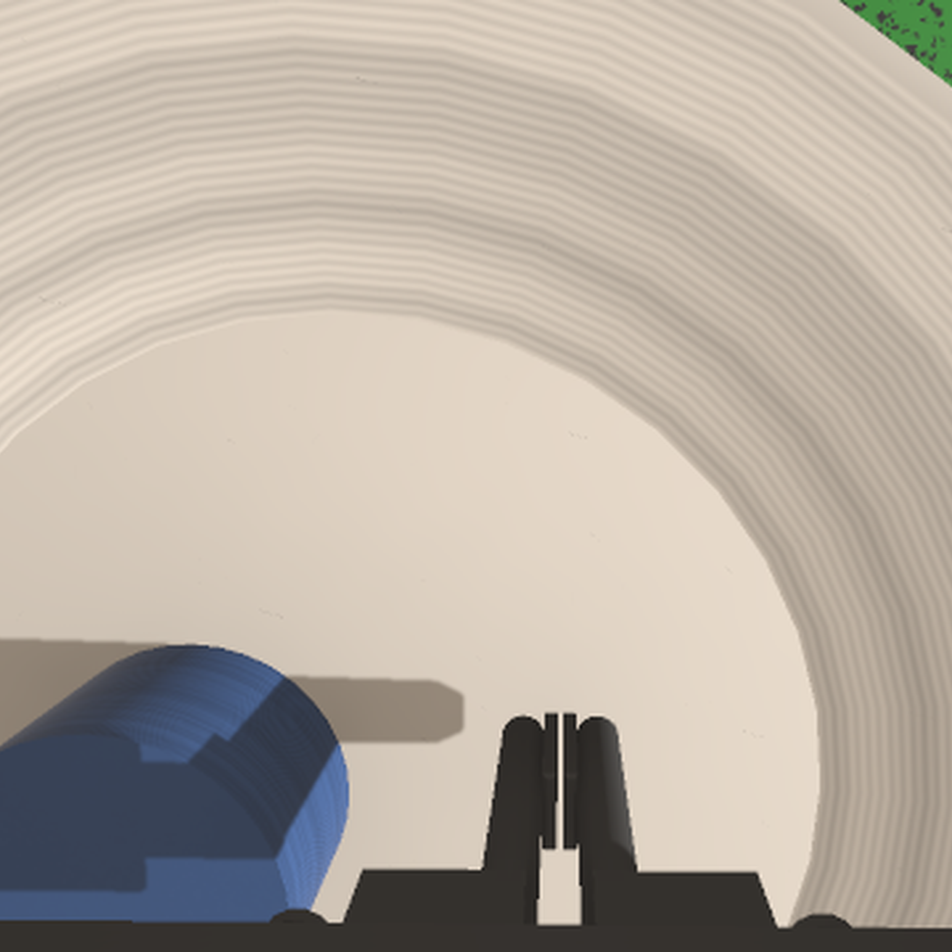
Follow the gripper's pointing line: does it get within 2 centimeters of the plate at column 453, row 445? No.
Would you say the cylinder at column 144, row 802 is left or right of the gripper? That's left.
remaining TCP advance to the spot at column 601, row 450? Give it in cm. Approximately 0.9 centimeters.
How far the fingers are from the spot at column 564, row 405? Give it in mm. Roughly 48 millimeters.
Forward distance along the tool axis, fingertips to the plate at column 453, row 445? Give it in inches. 0.4 inches.
